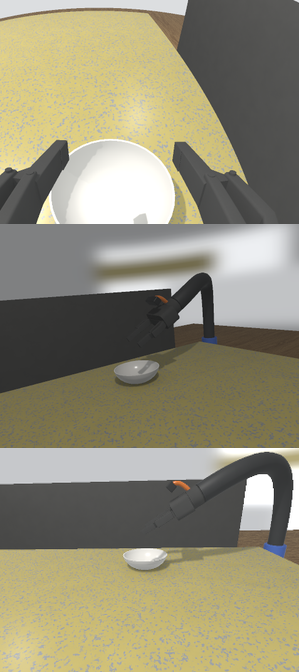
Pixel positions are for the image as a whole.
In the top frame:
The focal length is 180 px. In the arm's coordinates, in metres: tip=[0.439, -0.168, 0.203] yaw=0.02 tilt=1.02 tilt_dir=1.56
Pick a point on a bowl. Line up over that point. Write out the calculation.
Bowl: at (113, 197)
Spot straight below the gripper: (115, 200)
Offset right in the picture ≈ -0.004 m
Offset up in the picture ≈ 0.004 m
Picture right, in the arm's axes = (cos(yaw), sin(yaw)) = (cos(0.02), sin(0.02)) = (1.000, 0.020)
Picture up, in the arm's axes = (-sin(yaw), cos(yaw)) = (-0.020, 1.000)
Move = offset right * picture right + offset up * picture up = -0.004 * (1.000, 0.020) + 0.004 * (-0.020, 1.000) = (-0.004, 0.004) m
Goal = tip + move = (0.439, -0.168) + (-0.004, 0.004) = (0.435, -0.164) m
Distance to move = sqrt((-0.004)^2 + 0.004^2) = 0.006 m
Already lined up (within 0.02 m)? 0.006 < 0.02, so yes
